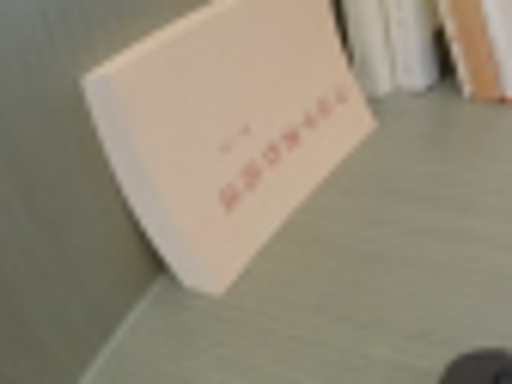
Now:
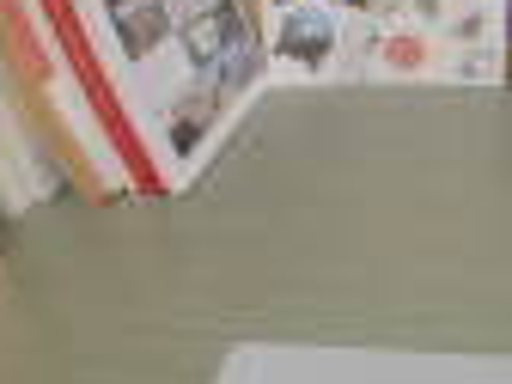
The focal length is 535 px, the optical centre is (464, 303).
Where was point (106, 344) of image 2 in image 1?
out of view
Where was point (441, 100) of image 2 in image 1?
out of view
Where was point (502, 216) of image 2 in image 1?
out of view
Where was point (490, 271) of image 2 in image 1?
out of view
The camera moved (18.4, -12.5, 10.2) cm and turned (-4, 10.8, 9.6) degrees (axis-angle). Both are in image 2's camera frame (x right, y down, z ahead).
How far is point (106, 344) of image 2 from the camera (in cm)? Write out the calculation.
Match in image 1: out of view, so can't triangulate
Estimated depth ≈ 25.0 cm
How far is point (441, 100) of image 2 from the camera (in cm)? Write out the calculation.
Match in image 1: out of view, so can't triangulate
Estimated depth ≈ 40.6 cm
